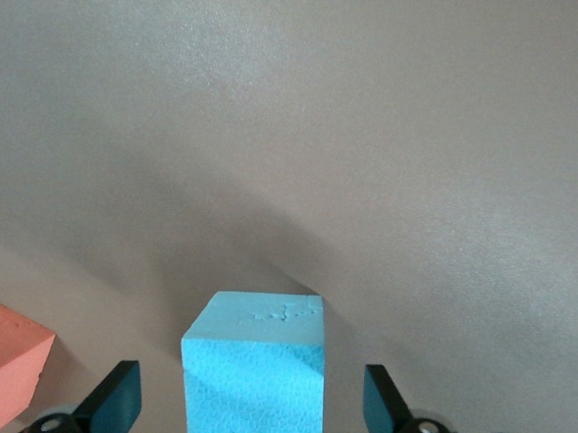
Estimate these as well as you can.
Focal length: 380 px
1. Suppose someone exchanges the positions of the bumpy foam light blue cube at (x=252, y=349) and the orange block at (x=4, y=346); where would the orange block at (x=4, y=346) sit relative to the bumpy foam light blue cube at (x=252, y=349) in the photo, left or right?
right
2. If the orange block at (x=4, y=346) is pushed straight away from the bumpy foam light blue cube at (x=252, y=349), which way does the orange block at (x=4, y=346) slide in the image, right or left?
left
